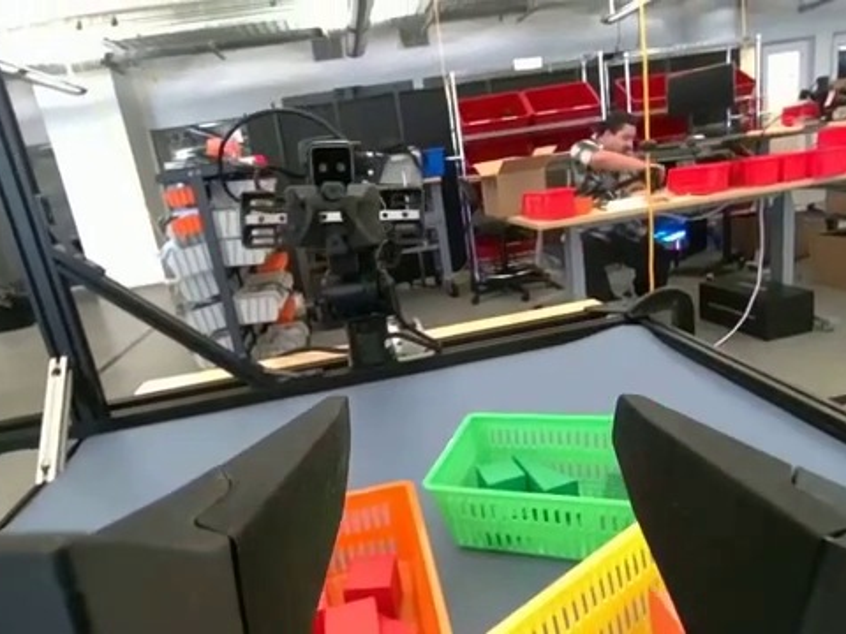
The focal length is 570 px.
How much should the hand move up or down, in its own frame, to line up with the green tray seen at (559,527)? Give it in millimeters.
down by 190
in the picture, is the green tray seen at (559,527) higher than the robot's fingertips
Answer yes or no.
No.
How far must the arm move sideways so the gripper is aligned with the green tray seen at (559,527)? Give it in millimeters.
right by 71
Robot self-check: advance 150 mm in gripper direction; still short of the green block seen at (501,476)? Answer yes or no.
Yes.
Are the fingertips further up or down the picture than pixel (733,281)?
Down.
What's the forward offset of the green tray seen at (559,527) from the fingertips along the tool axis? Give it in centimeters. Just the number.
19.0
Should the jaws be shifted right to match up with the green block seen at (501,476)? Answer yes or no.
Yes.
